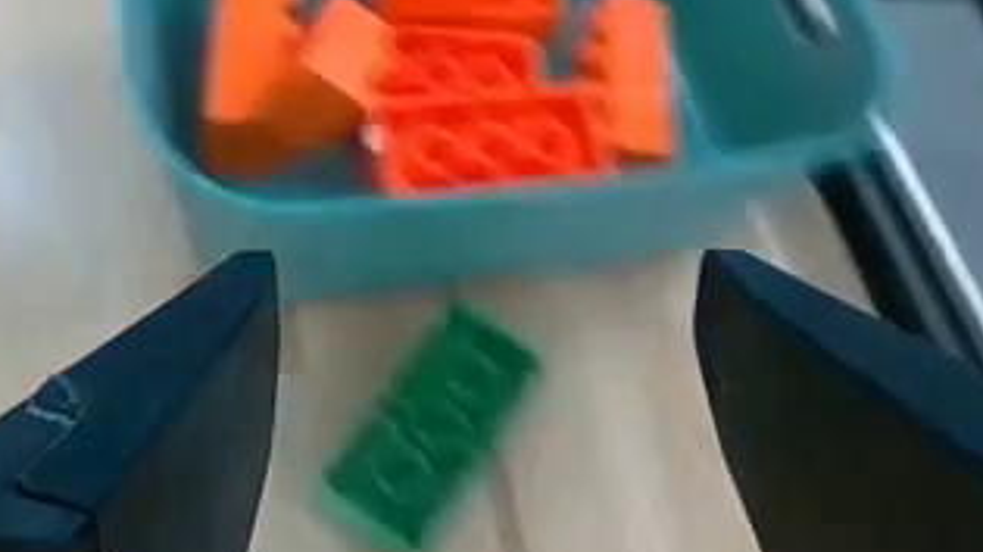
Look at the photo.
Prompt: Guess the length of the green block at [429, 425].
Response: 66 millimeters

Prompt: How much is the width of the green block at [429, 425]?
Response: 33 millimeters

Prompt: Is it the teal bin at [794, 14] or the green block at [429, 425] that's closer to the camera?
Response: The green block

